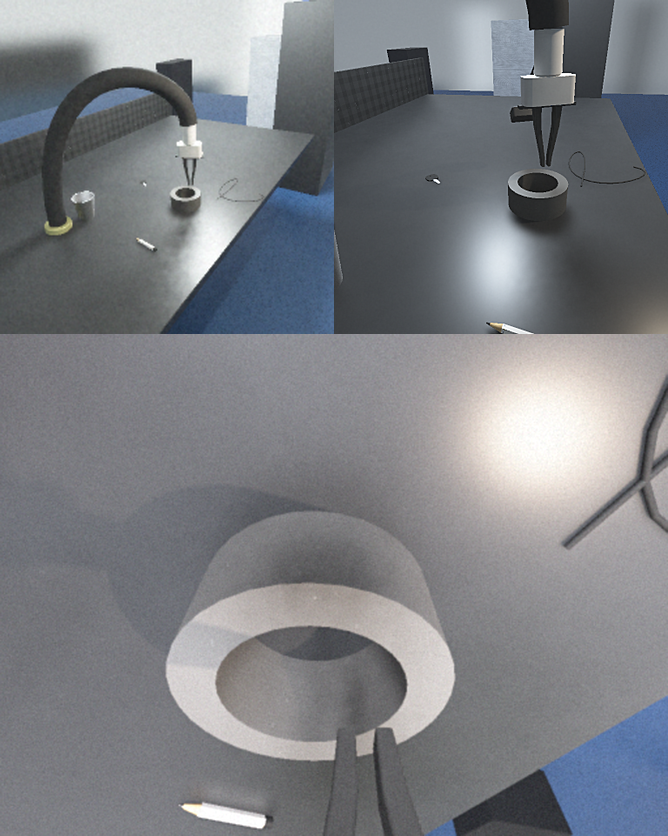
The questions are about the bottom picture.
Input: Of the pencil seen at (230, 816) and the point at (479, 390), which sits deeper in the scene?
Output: pencil seen at (230, 816)
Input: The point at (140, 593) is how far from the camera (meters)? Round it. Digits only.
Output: 0.17
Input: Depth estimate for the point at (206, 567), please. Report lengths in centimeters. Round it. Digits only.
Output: 16
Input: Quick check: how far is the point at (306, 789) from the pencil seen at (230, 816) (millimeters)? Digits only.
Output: 81
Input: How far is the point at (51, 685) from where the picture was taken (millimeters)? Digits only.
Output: 215
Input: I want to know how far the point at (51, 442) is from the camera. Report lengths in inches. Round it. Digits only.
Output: 5
